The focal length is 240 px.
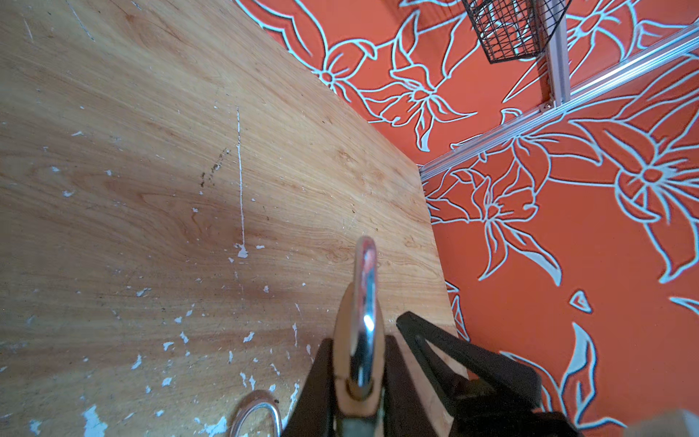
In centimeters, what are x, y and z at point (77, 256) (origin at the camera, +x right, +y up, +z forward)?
(-18.8, -2.9, 16.5)

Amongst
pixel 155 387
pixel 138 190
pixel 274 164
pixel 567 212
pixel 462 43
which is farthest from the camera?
pixel 567 212

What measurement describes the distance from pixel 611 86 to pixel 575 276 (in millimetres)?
433

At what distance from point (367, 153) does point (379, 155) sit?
5.9cm

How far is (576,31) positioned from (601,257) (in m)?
0.440

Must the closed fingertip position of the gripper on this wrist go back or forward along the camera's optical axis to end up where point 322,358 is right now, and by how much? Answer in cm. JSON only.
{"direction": "back", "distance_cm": 2.0}

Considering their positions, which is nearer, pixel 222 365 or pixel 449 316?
pixel 222 365

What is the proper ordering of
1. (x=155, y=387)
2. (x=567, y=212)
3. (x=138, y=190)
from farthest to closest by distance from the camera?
1. (x=567, y=212)
2. (x=138, y=190)
3. (x=155, y=387)

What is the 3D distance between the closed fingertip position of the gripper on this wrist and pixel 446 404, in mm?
123

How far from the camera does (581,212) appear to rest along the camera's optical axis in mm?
564

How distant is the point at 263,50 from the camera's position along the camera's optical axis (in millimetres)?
391

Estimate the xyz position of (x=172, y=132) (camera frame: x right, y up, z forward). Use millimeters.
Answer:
(-180, 71, 240)

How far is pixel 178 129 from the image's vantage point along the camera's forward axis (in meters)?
0.246

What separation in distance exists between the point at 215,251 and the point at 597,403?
2.370 ft

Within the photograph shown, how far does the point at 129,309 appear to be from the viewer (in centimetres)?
17.6

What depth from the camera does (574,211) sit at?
1.881 ft

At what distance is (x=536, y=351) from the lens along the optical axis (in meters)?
0.553

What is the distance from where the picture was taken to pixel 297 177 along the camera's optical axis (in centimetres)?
35.4

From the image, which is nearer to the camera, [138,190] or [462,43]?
[138,190]

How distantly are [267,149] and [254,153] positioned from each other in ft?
0.075

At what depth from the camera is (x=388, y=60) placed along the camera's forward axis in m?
0.514

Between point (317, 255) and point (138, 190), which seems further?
point (317, 255)

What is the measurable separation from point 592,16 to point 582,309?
1.805ft

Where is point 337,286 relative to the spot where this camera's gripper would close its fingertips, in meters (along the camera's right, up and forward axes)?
(-0.024, -0.048, 0.247)

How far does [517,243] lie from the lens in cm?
63.2

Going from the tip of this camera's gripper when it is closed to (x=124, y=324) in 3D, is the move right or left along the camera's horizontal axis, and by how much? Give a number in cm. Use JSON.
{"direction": "left", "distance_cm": 16.1}

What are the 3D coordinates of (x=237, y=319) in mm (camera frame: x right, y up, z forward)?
(-110, -96, 228)
